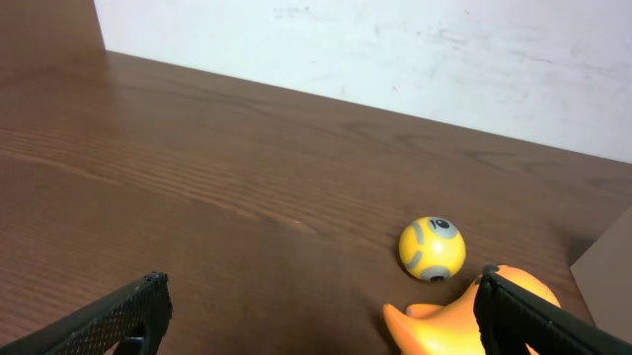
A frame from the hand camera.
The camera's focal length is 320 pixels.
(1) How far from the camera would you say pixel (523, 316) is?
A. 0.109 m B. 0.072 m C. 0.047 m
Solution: B
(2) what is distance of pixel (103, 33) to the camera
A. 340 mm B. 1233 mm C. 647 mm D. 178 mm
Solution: C
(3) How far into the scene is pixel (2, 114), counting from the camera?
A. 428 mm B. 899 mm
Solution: A
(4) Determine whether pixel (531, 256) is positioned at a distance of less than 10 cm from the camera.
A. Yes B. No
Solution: B
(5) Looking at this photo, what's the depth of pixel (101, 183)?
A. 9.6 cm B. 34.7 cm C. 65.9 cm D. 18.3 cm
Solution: B
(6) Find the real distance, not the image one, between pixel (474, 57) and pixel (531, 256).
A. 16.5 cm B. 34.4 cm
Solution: B
